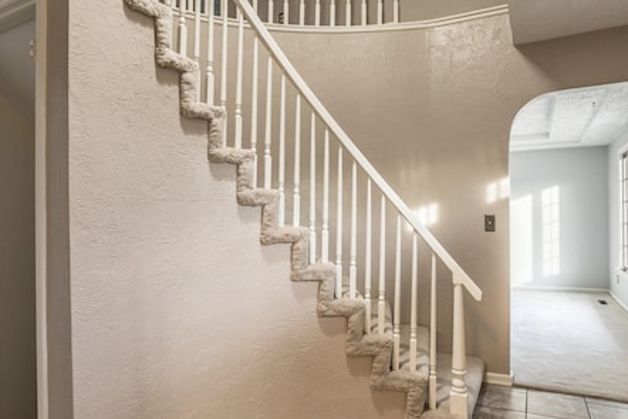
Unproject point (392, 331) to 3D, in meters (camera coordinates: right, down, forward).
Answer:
(0.44, 0.69, 2.45)

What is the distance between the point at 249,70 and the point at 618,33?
8.04 feet

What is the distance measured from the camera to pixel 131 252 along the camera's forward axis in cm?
161

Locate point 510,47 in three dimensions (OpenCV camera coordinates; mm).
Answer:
(1363, -1127, 3123)

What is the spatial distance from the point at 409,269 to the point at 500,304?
67cm

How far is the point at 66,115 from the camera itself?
142 centimetres

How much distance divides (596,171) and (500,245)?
5363mm

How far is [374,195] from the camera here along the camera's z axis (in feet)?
10.9

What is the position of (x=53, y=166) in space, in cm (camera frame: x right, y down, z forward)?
(-91, -15, 145)

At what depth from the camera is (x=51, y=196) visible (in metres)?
1.46

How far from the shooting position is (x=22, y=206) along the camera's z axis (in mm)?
2228

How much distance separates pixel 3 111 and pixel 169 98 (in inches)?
41.2

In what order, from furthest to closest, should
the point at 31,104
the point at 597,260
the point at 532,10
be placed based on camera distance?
1. the point at 597,260
2. the point at 532,10
3. the point at 31,104

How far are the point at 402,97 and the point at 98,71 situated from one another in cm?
237

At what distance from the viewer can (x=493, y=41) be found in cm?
316

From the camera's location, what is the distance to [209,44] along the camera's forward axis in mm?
1967

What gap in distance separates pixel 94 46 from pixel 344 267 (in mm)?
2343

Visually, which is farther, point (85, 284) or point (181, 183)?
point (181, 183)

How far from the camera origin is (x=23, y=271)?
2226 millimetres

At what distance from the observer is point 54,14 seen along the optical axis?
4.79 ft

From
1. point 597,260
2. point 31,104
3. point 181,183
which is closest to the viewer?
point 181,183

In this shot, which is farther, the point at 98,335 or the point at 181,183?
the point at 181,183

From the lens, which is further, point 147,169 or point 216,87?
point 216,87
